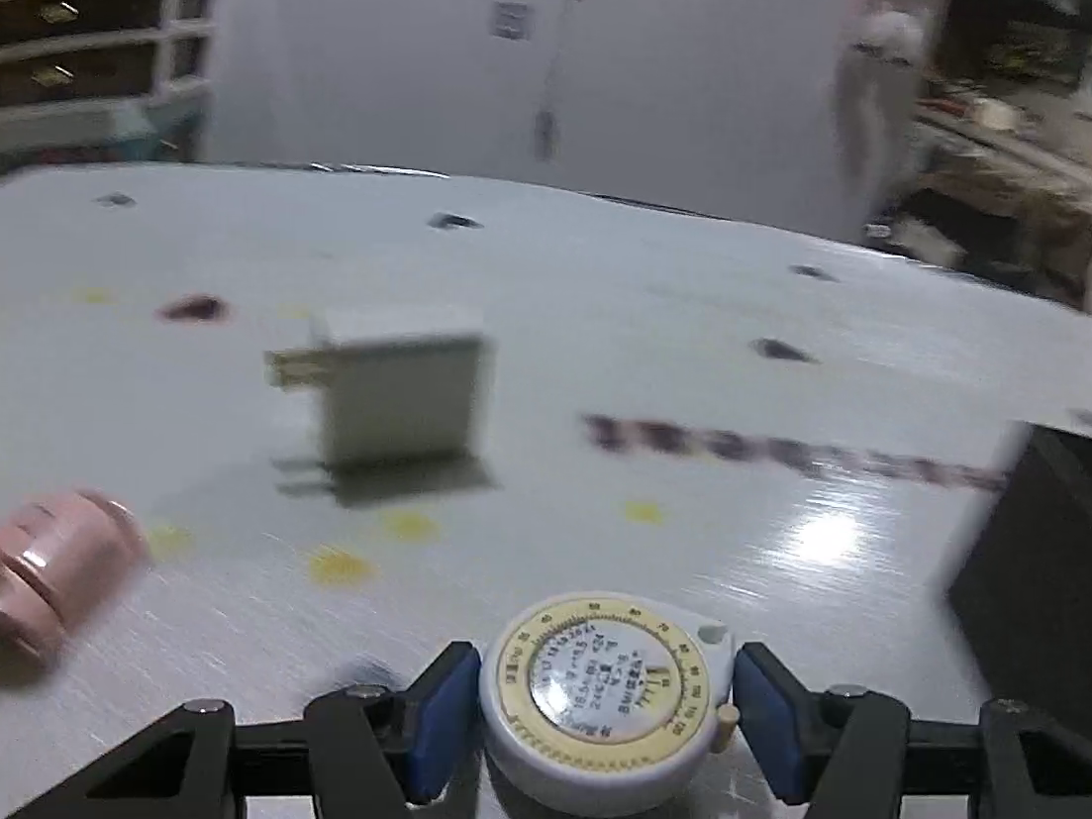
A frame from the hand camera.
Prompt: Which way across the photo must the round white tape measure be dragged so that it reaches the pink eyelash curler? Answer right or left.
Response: left

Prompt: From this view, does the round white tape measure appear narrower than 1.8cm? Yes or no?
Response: No.

